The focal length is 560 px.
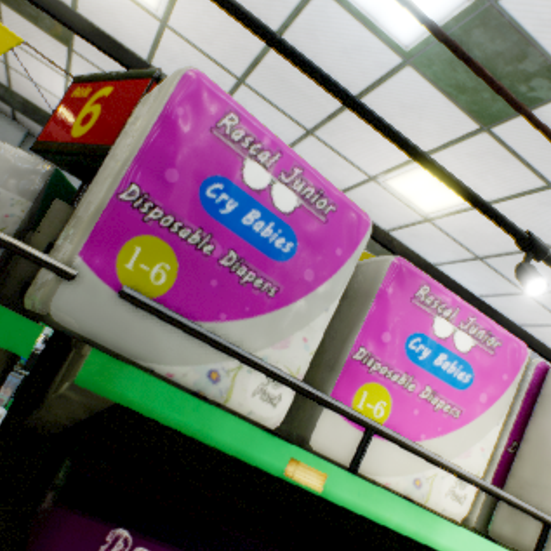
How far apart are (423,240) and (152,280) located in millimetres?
6683

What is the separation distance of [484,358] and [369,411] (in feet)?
1.13

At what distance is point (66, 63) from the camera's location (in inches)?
294

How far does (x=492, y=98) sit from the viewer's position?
4474 millimetres

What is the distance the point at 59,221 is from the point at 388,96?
431 centimetres

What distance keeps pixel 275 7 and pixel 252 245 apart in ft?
14.0

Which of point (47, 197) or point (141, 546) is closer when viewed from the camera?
point (141, 546)

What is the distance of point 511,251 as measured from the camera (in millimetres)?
6424

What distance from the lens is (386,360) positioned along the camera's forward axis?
48.7 inches

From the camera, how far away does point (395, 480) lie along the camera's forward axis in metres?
1.22

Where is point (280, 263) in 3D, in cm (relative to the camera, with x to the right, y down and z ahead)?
(1, -2, 105)

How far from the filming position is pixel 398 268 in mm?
1271

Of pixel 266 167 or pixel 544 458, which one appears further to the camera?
pixel 544 458

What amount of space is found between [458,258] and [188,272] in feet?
22.2

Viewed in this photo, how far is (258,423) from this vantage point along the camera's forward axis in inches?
40.8

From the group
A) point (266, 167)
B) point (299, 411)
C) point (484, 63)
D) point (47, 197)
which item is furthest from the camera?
point (484, 63)

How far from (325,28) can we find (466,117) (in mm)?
1374

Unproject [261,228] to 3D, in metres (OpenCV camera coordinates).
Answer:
(-0.02, -0.08, 1.03)

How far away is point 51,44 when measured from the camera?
7.18 metres

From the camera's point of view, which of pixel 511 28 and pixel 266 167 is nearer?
pixel 266 167

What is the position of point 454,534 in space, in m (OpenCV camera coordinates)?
(0.30, 0.44, 0.90)

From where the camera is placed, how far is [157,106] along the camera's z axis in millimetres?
950

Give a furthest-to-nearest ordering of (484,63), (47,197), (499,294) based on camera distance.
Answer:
1. (499,294)
2. (484,63)
3. (47,197)
